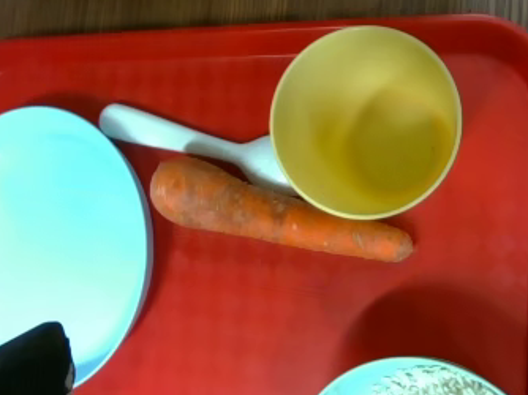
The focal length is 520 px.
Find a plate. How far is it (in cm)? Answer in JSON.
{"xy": [37, 226], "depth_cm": 34.2}
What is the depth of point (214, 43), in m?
0.309
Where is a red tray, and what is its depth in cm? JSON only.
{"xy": [269, 315], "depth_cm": 29.3}
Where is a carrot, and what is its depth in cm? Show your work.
Location: (206, 199)
Endpoints: (151, 179), (390, 262)
Size in the image = √((390 - 151)² + (262 - 179)²) = 253 px
True size ≈ 13.6 cm
Depth = focal length × true size / size in the image = 520 × 13.6 / 253 = 28.0 cm
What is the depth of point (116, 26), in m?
0.346
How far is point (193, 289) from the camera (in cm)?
30.8
